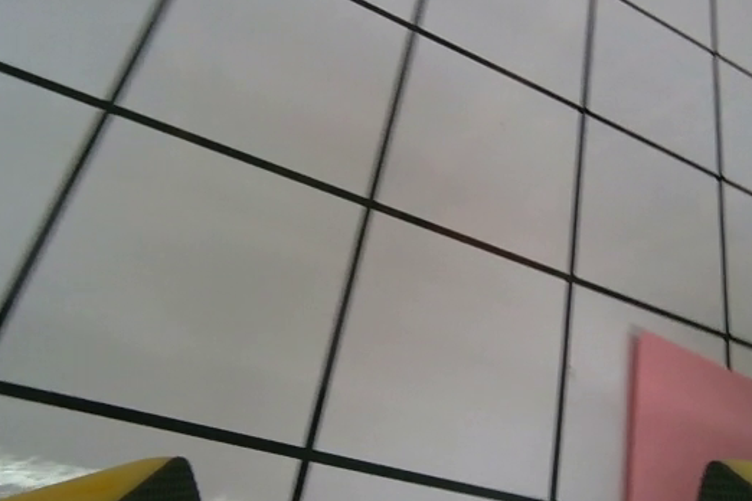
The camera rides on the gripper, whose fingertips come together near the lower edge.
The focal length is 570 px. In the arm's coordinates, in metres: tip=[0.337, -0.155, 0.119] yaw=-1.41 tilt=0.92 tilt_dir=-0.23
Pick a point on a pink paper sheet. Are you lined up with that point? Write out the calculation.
Pink paper sheet: pixel (699, 412)
Spot straight below the gripper: (294, 491)
Offset right in the picture ~ 0.189 m
Offset up in the picture ~ 0.036 m
Picture right, in the arm's axes = (cos(yaw), sin(yaw)) = (cos(-1.41), sin(-1.41)) = (0.160, -0.987)
Picture up, in the arm's axes = (-sin(yaw), cos(yaw)) = (0.987, 0.160)
Move = offset right * picture right + offset up * picture up = 0.189 * (0.160, -0.987) + 0.036 * (0.987, 0.160) = (0.066, -0.181) m
Target = tip + move = (0.337, -0.155) + (0.066, -0.181) = (0.403, -0.336) m
Distance to move = sqrt(0.066**2 + (-0.181)**2) = 0.193 m
Lined up (within 0.02 m)? 0.193 >= 0.02, so no
